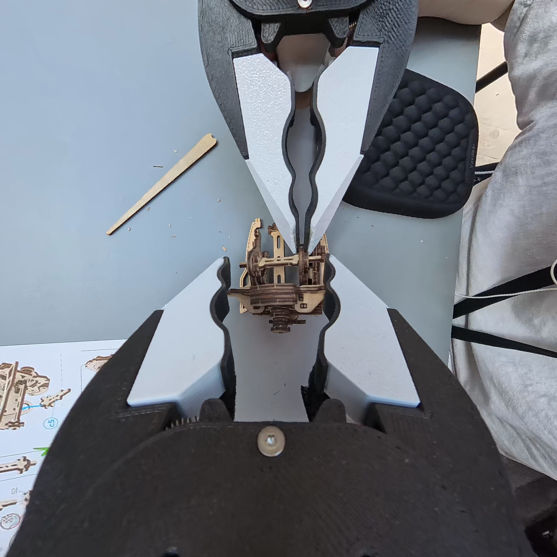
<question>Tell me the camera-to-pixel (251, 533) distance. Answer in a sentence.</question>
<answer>Pixel (251, 533) sits about 39 mm away.</answer>
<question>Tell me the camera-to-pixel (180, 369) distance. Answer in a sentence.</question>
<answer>Pixel (180, 369) sits about 69 mm away.</answer>
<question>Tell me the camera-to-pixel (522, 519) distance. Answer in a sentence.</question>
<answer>Pixel (522, 519) sits about 1652 mm away.</answer>
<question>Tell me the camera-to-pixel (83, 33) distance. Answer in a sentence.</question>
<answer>Pixel (83, 33) sits about 151 mm away.</answer>
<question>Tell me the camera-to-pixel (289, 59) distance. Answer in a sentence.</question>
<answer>Pixel (289, 59) sits about 124 mm away.</answer>
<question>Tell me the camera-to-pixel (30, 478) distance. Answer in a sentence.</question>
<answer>Pixel (30, 478) sits about 158 mm away.</answer>
